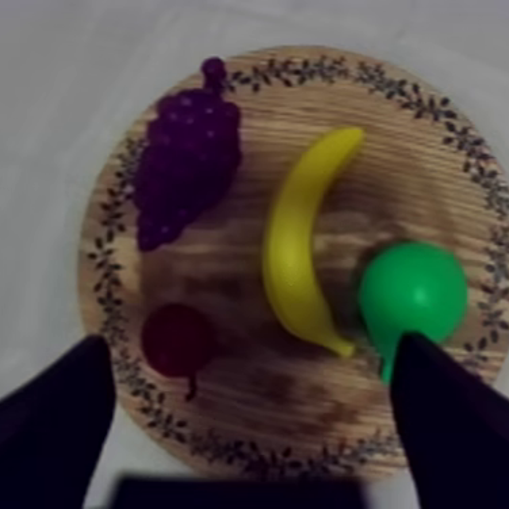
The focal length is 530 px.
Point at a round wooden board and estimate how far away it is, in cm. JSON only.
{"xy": [108, 244], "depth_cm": 35.7}
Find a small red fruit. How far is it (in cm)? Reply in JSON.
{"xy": [180, 339], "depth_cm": 31.8}
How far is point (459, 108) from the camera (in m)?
0.350
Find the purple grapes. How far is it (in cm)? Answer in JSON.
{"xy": [187, 155], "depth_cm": 31.0}
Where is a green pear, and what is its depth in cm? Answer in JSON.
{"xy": [414, 291], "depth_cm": 28.8}
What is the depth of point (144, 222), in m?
0.327
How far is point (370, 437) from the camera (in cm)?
32.9
